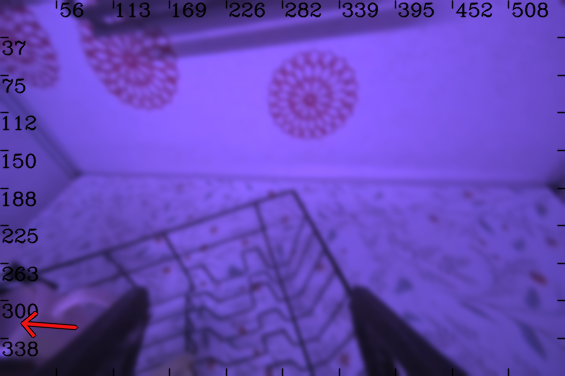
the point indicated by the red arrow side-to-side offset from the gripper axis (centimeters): left: 23.4
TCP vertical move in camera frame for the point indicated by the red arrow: down
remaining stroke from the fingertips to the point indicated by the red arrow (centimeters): 7.9
